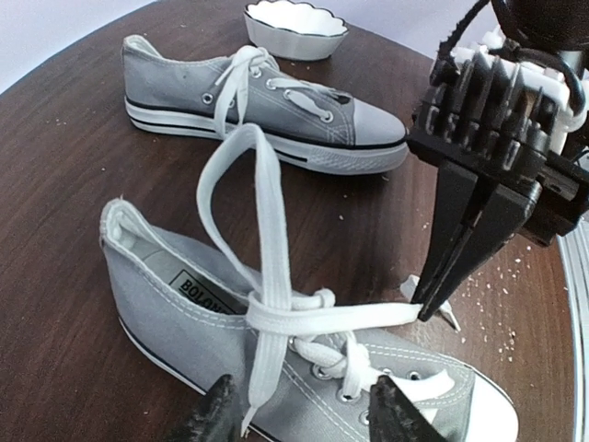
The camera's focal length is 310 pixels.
(1) Between the white scalloped bowl located at <297, 34> and the shoe located at <306, 358>, which object is the farther one from the gripper's fingertips?
Options: the shoe | the white scalloped bowl
Solution: the white scalloped bowl
(2) With the camera as the reference point, is the printed insole label located at <193, 285> farther or closer than the white scalloped bowl located at <297, 34>?
Options: closer | farther
Solution: closer
(3) Seen in this image, does the printed insole label located at <193, 285> lie left or right of the gripper?
Options: right | left
Solution: left
(4) Answer up or down. In the frame, which way is the printed insole label located at <193, 285> from the shoe located at <306, 358>?
Options: up | down
Solution: up
